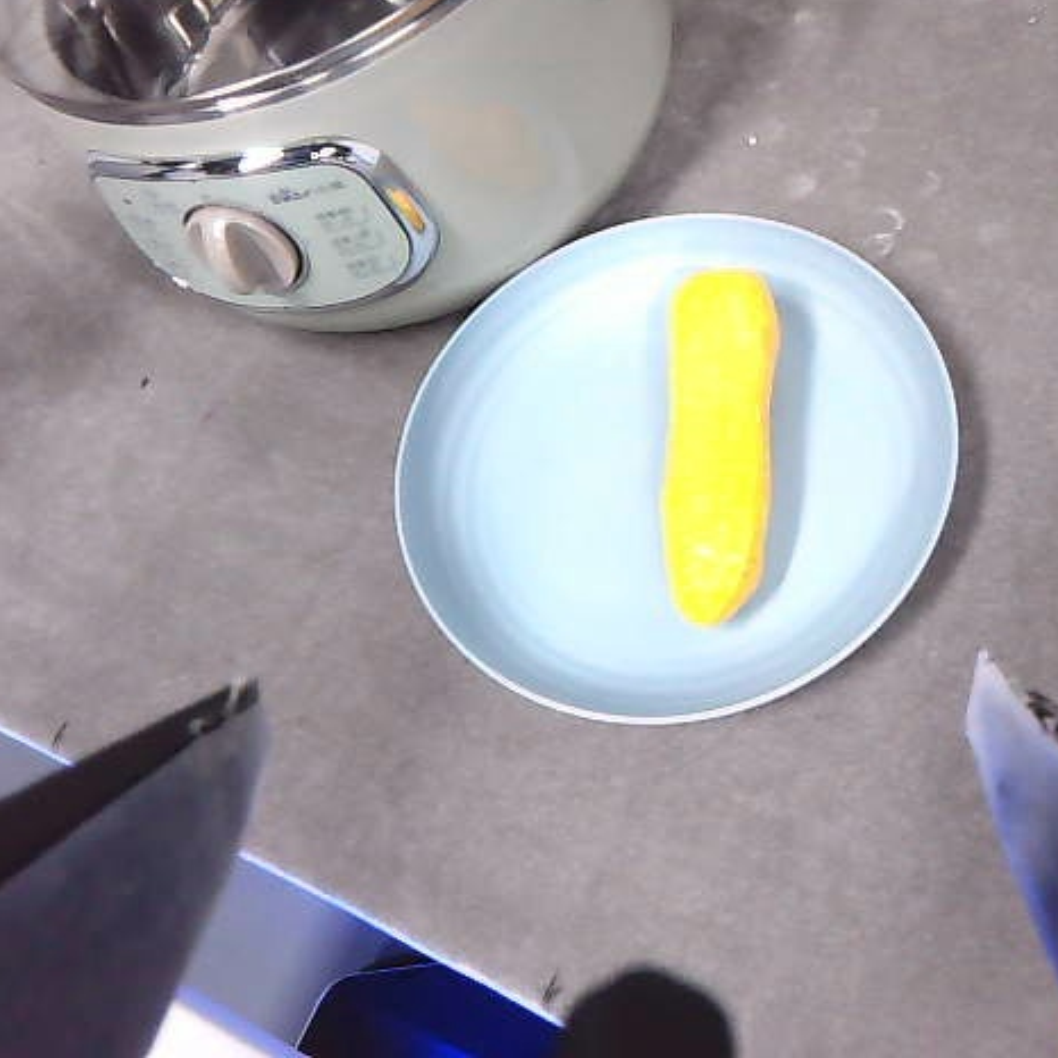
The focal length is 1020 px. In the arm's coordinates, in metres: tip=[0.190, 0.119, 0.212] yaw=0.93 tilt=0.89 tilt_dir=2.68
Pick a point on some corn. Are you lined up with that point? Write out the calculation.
Corn: at (718, 446)
Where the gripper would land, going straight down: (763, 915)
Gap right in the picture ≈ -0.004 m
Gap up in the picture ≈ 0.141 m
Picture right, in the arm's axes = (cos(yaw), sin(yaw)) = (cos(0.93), sin(0.93)) = (0.598, 0.802)
Picture up, in the arm's axes = (-sin(yaw), cos(yaw)) = (-0.802, 0.598)
Move = gap right · picture right + gap up · picture up = -0.004 · (0.598, 0.802) + 0.141 · (-0.802, 0.598) = (-0.115, 0.081) m
Goal = tip + move = (0.190, 0.119) + (-0.115, 0.081) = (0.075, 0.200) m
Distance to move = √((-0.115)² + 0.081²) = 0.141 m
Lined up (within 0.02 m)? 0.141 ≥ 0.02, so no
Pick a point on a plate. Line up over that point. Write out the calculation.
Plate: at (546, 491)
Where the gripper would land, going straight down: (763, 915)
Gap right in the picture ≈ -0.073 m
Gap up in the picture ≈ 0.149 m
Picture right, in the arm's axes = (cos(yaw), sin(yaw)) = (cos(0.93), sin(0.93)) = (0.598, 0.802)
Picture up, in the arm's axes = (-sin(yaw), cos(yaw)) = (-0.802, 0.598)
Move = gap right · picture right + gap up · picture up = -0.073 · (0.598, 0.802) + 0.149 · (-0.802, 0.598) = (-0.163, 0.031) m
Goal = tip + move = (0.190, 0.119) + (-0.163, 0.031) = (0.027, 0.150) m
Distance to move = √((-0.163)² + 0.031²) = 0.166 m
Lined up already (within 0.02 m)? 0.166 ≥ 0.02, so no
